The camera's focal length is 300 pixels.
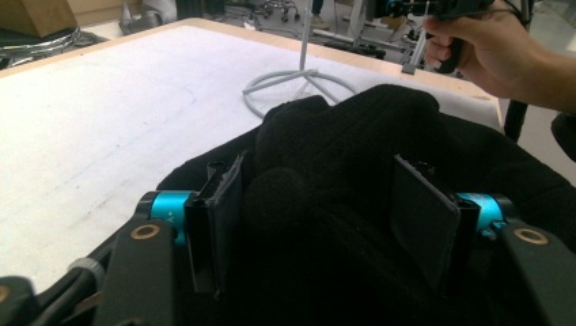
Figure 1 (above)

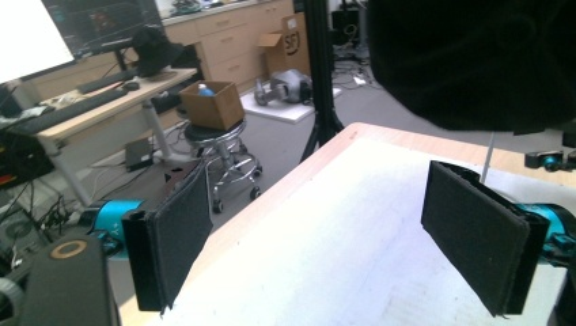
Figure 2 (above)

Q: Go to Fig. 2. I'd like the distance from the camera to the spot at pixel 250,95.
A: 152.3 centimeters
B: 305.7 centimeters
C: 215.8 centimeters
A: B
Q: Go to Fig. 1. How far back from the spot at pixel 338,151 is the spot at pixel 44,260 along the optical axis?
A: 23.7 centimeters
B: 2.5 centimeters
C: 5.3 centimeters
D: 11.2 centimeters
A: C
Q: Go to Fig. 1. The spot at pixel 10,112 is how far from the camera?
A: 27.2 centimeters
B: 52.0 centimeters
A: A
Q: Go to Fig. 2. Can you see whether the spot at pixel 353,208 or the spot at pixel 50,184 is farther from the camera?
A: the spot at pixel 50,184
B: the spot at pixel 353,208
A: A
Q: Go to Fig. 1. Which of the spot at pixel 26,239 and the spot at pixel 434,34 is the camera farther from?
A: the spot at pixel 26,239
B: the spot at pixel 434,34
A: B
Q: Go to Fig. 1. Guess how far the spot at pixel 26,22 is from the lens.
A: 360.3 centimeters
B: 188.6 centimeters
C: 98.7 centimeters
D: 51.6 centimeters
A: C
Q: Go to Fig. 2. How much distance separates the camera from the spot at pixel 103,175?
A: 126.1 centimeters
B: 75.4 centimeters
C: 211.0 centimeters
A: C
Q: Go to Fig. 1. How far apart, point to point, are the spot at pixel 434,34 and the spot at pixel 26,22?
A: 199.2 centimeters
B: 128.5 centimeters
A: B
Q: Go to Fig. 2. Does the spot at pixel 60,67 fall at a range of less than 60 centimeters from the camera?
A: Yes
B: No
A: B
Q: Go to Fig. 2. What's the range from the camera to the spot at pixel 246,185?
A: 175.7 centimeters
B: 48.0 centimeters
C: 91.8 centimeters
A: A
